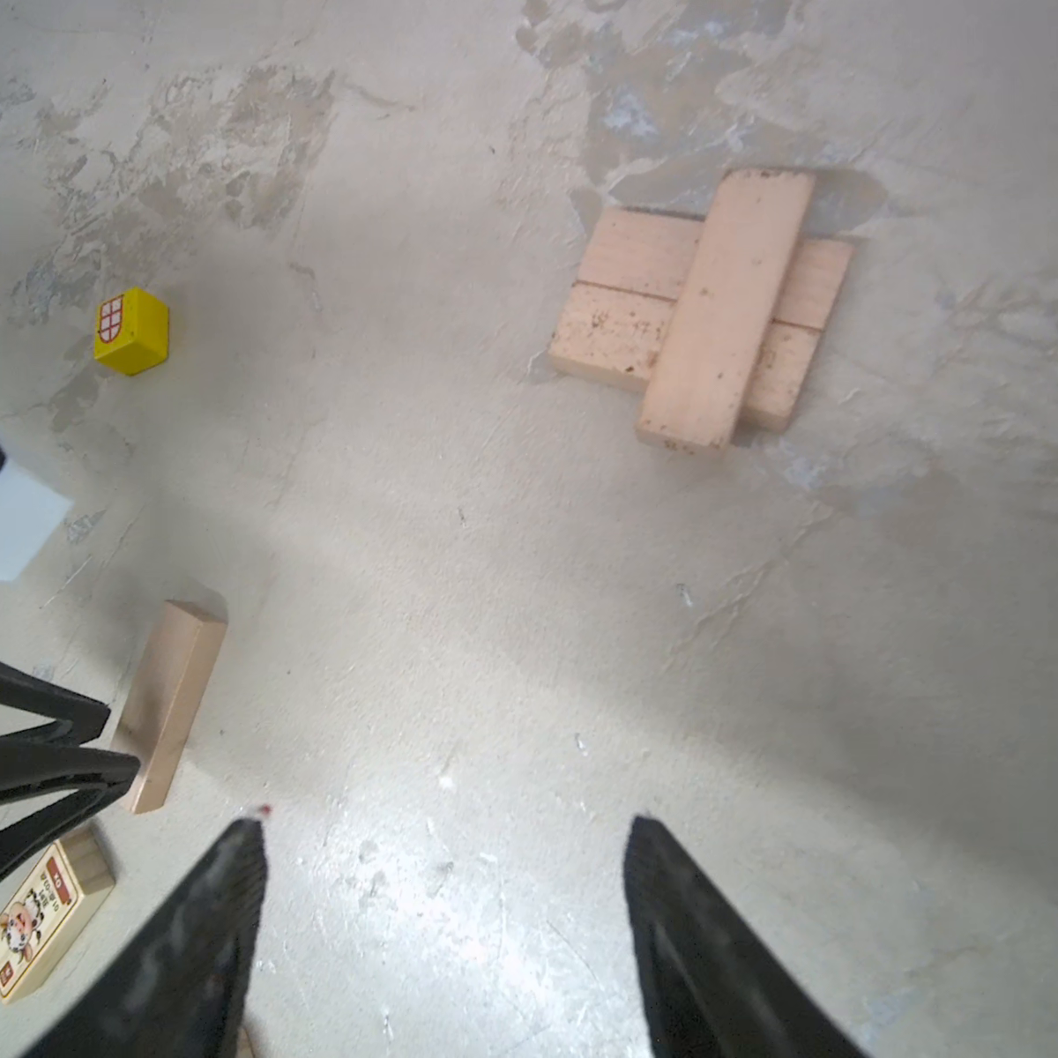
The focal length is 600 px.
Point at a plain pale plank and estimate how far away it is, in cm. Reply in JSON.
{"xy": [170, 707], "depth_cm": 23.5}
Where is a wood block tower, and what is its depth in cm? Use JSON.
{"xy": [708, 301], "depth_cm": 16.7}
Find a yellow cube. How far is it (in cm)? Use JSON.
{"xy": [130, 332], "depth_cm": 27.9}
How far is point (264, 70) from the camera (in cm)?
30.7
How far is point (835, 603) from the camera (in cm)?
16.6
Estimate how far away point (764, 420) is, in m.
0.173
